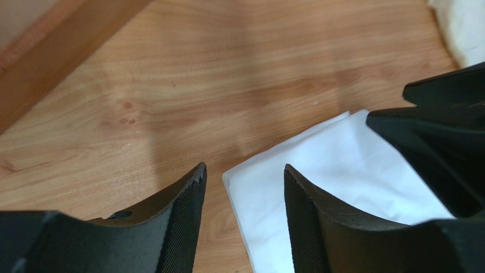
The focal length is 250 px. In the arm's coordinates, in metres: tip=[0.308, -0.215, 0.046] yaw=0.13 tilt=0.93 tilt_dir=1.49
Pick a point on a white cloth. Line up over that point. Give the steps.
White cloth: pixel (337, 152)
Spot straight below the gripper: (230, 164)
Gap right in the picture ≈ 0.096 m
Gap up in the picture ≈ 0.010 m
Picture right, in the arm's axes = (cos(yaw), sin(yaw)) = (cos(0.13), sin(0.13)) = (0.992, 0.130)
Picture up, in the arm's axes = (-sin(yaw), cos(yaw)) = (-0.130, 0.992)
Move = gap right * picture right + gap up * picture up = 0.096 * (0.992, 0.130) + 0.010 * (-0.130, 0.992) = (0.094, 0.022) m
Target = tip + move = (0.308, -0.215) + (0.094, 0.022) = (0.402, -0.193) m
Distance to move = sqrt(0.094^2 + 0.022^2) = 0.097 m
Already lined up (within 0.02 m)? 0.097 >= 0.02, so no
